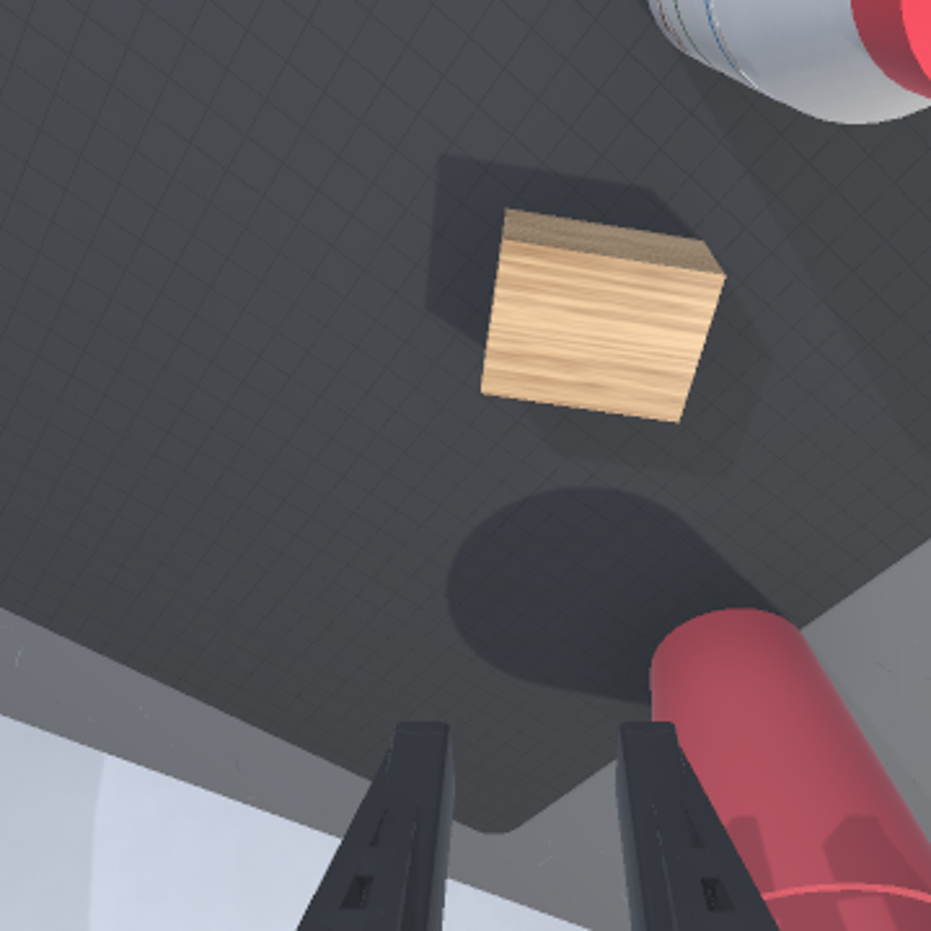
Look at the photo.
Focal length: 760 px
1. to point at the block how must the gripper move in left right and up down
right: 1.7cm / up: 1.2cm
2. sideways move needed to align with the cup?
right: 7.6cm
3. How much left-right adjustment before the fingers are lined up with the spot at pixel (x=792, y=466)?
right: 8.6cm
